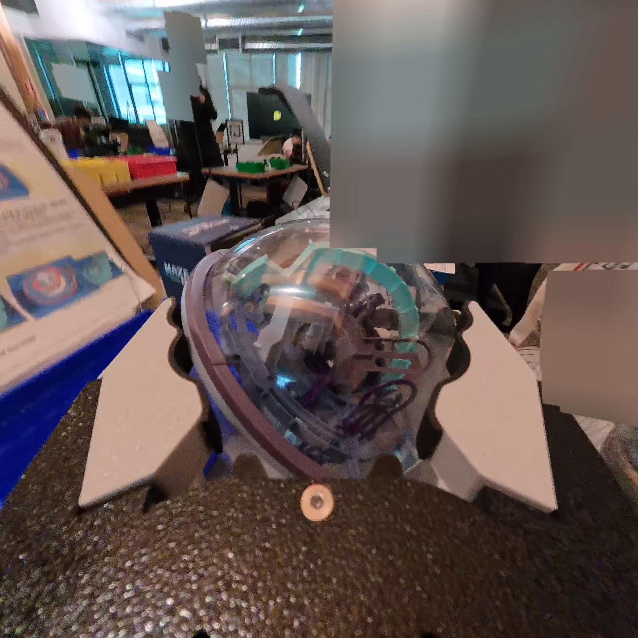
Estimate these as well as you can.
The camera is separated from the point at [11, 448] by 290 millimeters.
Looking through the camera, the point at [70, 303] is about 357 millimeters away.
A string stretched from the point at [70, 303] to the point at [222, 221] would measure 340 millimeters.
